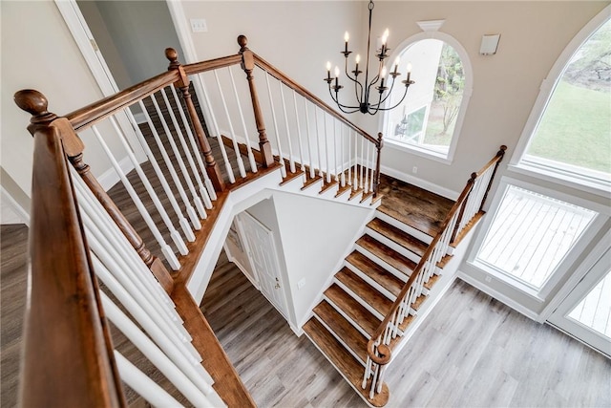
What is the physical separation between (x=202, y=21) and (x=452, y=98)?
10.6 feet

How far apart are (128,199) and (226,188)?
3.35 ft

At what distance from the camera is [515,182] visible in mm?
3156

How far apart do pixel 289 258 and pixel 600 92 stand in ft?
11.4

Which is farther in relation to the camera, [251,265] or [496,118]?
[251,265]

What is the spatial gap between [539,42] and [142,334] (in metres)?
3.86

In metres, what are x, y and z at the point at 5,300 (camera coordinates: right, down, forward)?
(-1.65, 0.53, 1.42)

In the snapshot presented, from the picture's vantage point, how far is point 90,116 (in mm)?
1081

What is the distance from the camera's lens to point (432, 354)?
3.38m

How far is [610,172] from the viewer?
2570 mm

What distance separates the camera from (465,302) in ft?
12.8

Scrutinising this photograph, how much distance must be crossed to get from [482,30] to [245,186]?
3.15m

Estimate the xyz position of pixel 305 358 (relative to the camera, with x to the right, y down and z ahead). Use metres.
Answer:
(-0.01, 2.10, 3.53)

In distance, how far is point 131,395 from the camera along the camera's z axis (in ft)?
3.59

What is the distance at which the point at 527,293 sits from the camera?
11.6 feet

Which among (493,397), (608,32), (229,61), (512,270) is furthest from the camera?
(512,270)

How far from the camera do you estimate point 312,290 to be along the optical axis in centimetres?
370

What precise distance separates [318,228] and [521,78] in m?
2.76

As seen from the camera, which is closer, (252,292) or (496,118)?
(496,118)

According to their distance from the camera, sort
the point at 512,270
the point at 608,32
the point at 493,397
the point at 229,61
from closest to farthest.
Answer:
the point at 229,61, the point at 608,32, the point at 493,397, the point at 512,270

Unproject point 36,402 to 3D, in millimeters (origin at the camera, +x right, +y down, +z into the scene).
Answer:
(-254, 188, 245)

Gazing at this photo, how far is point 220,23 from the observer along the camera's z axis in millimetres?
2713

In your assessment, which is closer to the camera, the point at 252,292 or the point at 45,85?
the point at 45,85
